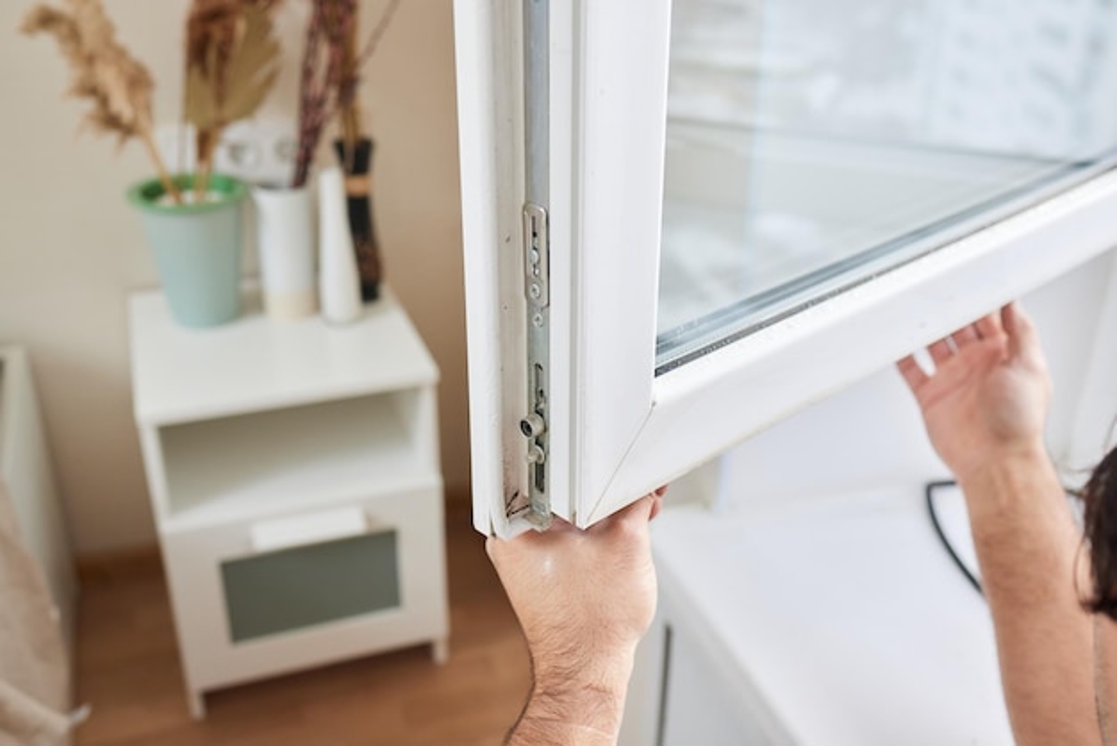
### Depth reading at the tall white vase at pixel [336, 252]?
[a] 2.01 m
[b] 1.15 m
[a]

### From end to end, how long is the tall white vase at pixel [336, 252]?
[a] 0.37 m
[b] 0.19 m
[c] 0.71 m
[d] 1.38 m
[b]

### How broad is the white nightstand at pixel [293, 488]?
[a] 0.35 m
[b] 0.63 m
[a]

